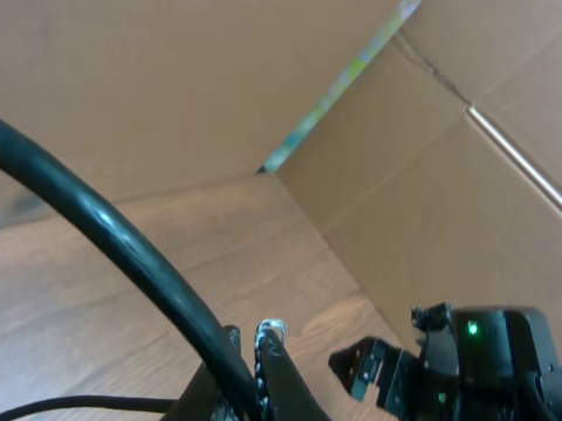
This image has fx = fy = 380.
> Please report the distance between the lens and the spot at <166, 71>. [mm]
515 millimeters
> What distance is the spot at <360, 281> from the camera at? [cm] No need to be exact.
96 centimeters
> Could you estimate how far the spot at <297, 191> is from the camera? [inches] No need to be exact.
40 inches
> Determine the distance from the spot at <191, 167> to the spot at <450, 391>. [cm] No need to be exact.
59 centimeters
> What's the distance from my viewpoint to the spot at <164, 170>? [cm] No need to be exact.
71 centimeters
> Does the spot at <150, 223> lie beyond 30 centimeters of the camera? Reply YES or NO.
YES
